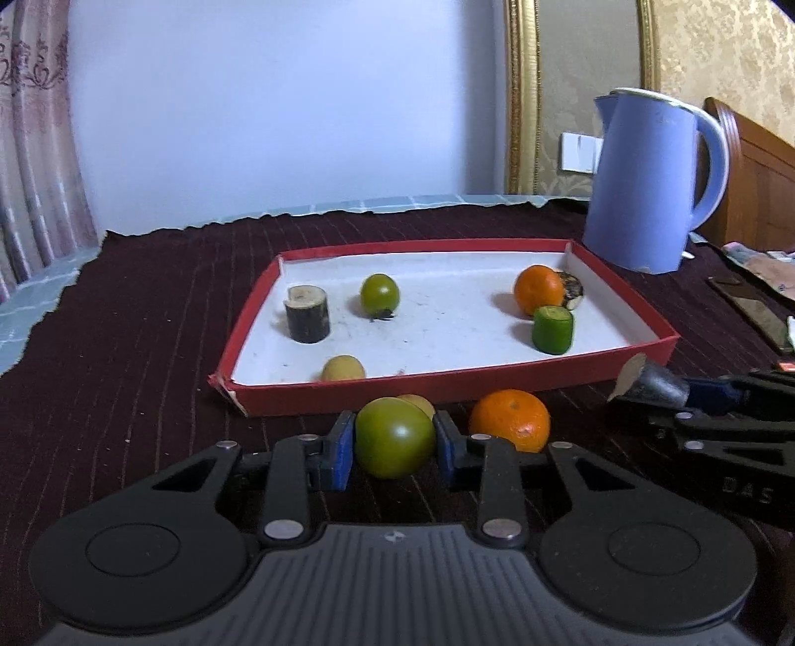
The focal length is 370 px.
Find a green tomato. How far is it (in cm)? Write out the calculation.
Location: (395, 438)
Endpoints: (395, 397), (395, 478)
Size in the image = 478 − 397 = 81 px
Physical size ≈ 3.0 cm
Distance = focal length × physical size / size in the image = 370 × 3.0 / 81 = 13.7 cm
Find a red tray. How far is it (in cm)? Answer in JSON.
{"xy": [447, 388], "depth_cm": 21.3}
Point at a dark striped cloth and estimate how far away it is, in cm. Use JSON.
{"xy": [124, 373], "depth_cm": 25.4}
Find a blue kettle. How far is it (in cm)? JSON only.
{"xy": [651, 184], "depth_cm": 33.7}
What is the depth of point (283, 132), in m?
0.788
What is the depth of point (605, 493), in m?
0.066
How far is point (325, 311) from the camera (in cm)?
27.9
